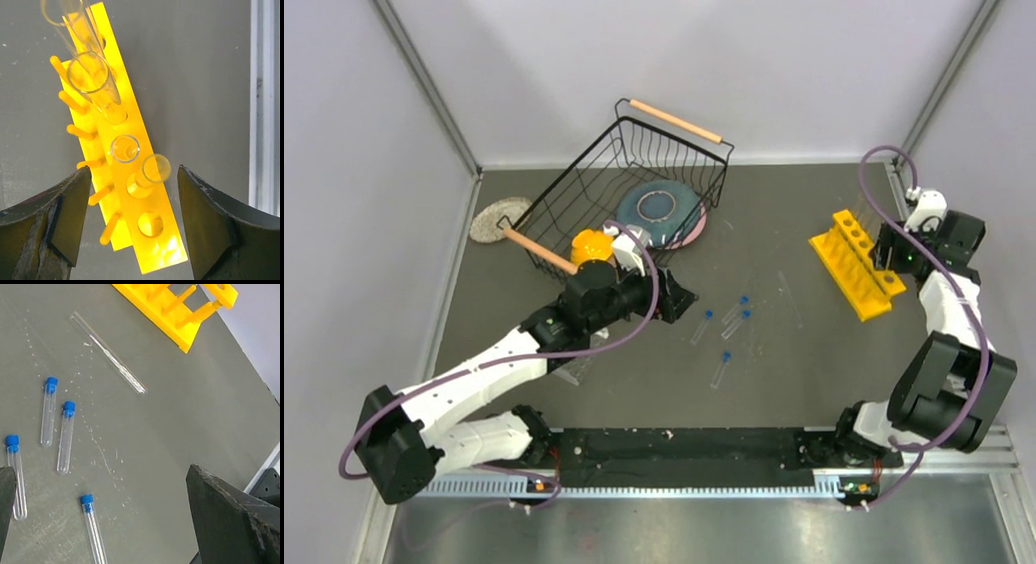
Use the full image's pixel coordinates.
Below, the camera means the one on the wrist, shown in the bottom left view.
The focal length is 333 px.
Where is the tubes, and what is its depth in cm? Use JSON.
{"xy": [64, 436], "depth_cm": 38.8}
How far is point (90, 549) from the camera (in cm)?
36.2
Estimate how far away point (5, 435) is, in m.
0.355
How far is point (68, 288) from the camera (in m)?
0.465
